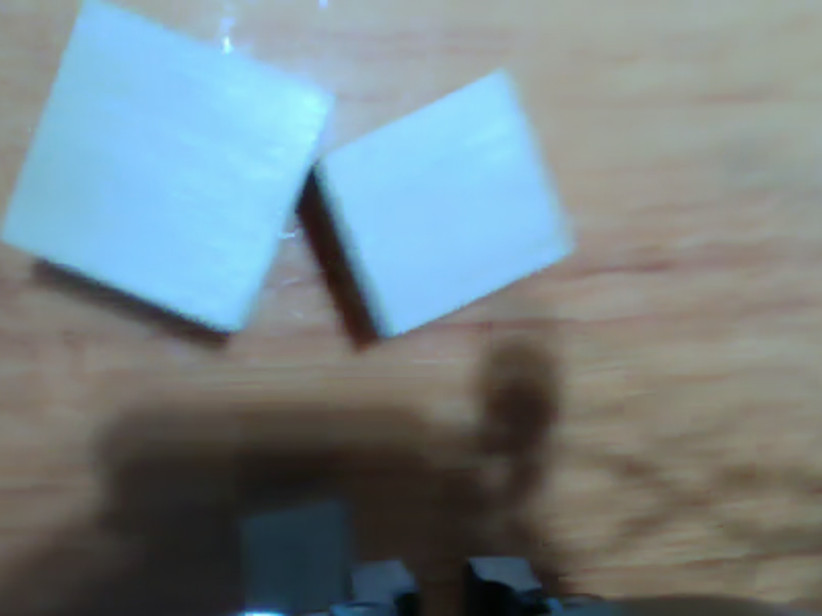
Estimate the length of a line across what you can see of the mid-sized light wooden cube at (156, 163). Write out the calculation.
Actual size ~ 6.0 cm
Edges: (42, 119), (289, 216)
Size in the image = sqrt((289 - 42)**2 + (216 - 119)**2) = 265 px
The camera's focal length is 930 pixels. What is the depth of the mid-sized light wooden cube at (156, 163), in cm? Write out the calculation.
Depth = focal length * actual size / size in the image = 930 * 6.0 / 265 = 21.1 cm
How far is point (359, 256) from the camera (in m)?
0.230
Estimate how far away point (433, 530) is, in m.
0.291
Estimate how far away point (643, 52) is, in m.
0.276
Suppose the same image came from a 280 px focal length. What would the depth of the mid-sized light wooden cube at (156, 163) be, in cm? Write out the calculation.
Depth = focal length * actual size / size in the image = 280 * 6.0 / 265 = 6.3 cm
